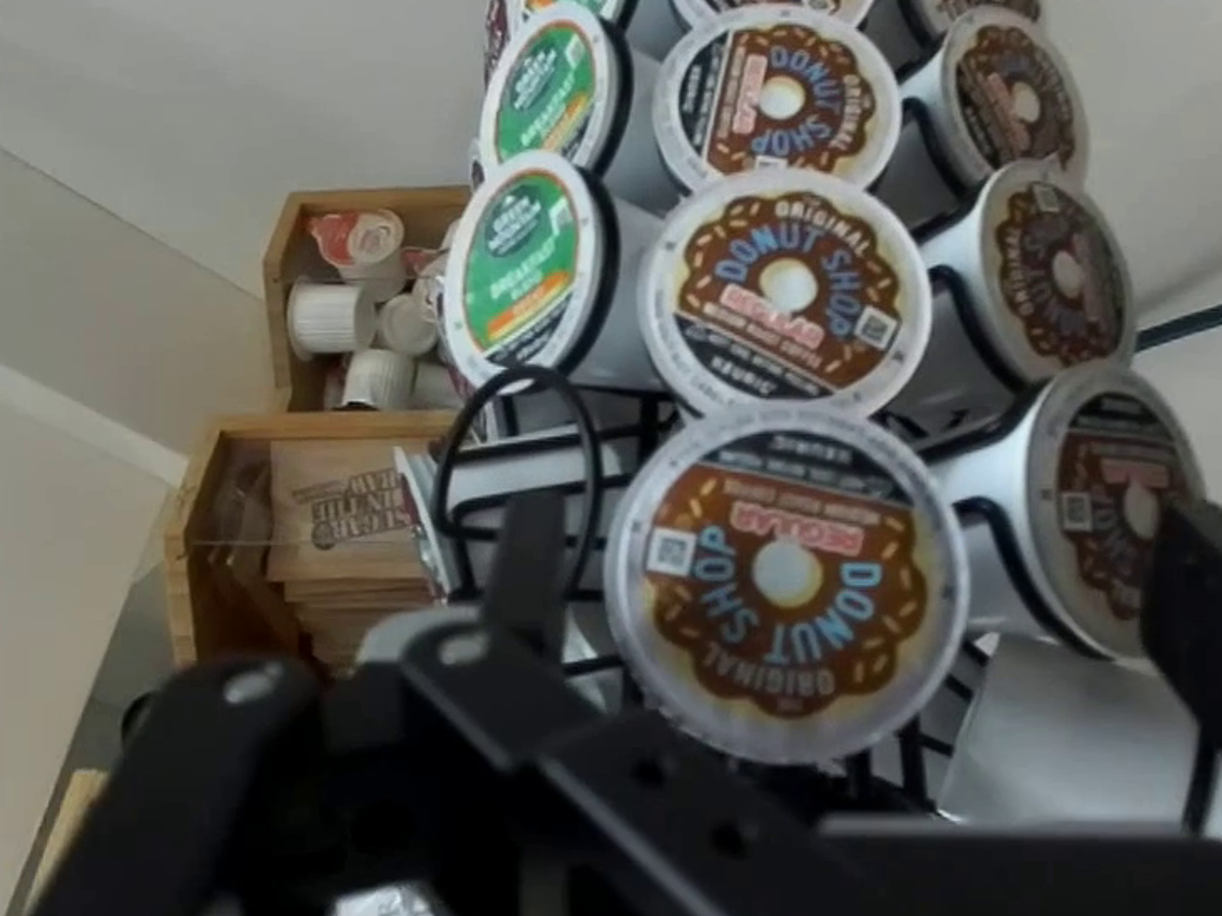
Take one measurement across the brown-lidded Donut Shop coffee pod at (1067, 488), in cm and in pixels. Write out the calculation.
Physical size ≈ 4.7 cm
Opposite edges: (1038, 390), (1119, 659)
Apparent size = √((1119 - 1038)² + (659 - 390)²) = 281 px
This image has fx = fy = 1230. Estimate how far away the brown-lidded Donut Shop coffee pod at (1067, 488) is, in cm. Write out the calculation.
Depth = focal length · physical size / apparent size = 1230 · 4.7 / 281 = 20.6 cm
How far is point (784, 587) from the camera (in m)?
0.172
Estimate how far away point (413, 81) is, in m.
0.497
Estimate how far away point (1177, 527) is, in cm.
15.4
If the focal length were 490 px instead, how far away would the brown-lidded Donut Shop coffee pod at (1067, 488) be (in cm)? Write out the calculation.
Depth = focal length · physical size / apparent size = 490 · 4.7 / 281 = 8.2 cm
